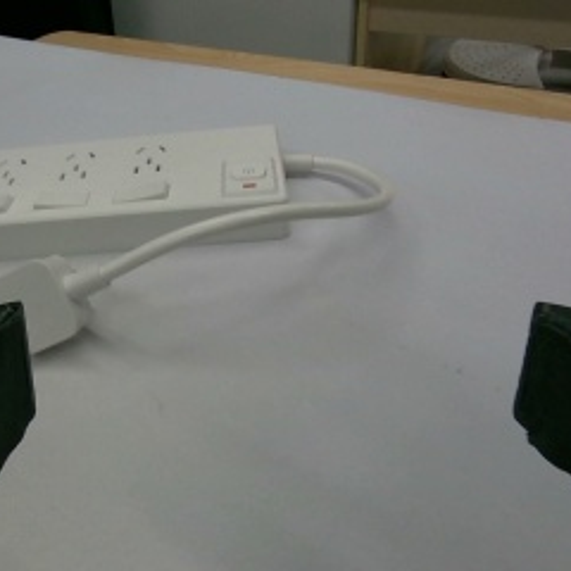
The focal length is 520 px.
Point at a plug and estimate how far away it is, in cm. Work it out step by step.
Location: (32, 286)
Opposite edges: (21, 265), (59, 342)
Size in the image = sqrt((59 - 21)^2 + (342 - 265)^2) = 86 px
Physical size: about 3.6 cm
Distance = focal length * physical size / size in the image = 520 * 3.6 / 86 = 21.8 cm
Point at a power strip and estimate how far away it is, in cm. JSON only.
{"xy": [84, 196], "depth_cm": 28.1}
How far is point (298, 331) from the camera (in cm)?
22.5
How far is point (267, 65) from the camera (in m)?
0.517
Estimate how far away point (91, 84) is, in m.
0.474
